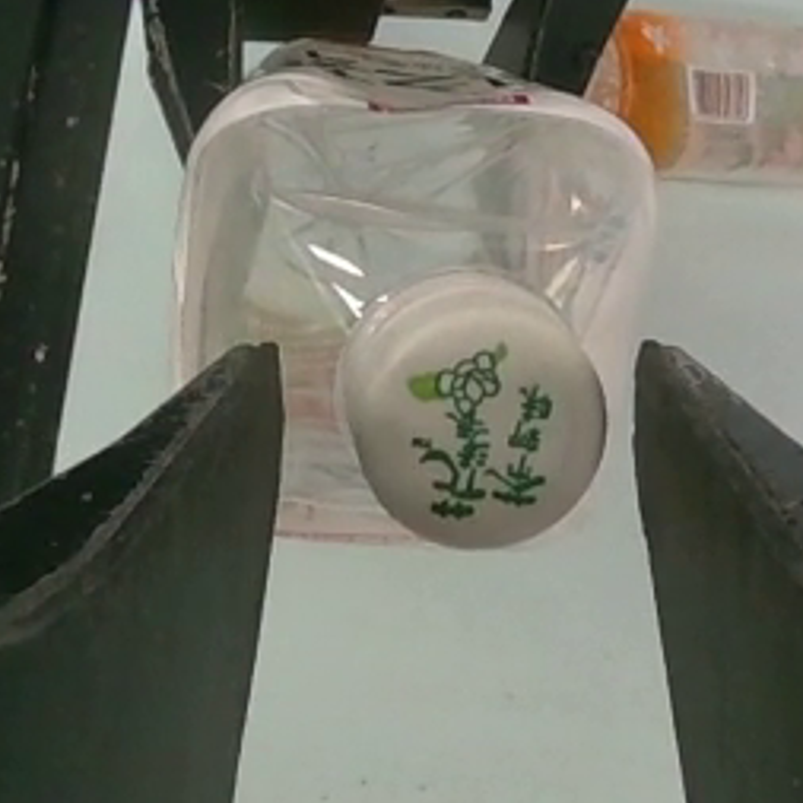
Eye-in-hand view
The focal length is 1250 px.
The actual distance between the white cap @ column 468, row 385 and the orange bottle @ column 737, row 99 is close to 38 cm.
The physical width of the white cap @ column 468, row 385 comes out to 3 cm.
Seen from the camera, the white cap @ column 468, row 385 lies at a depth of 15 cm.
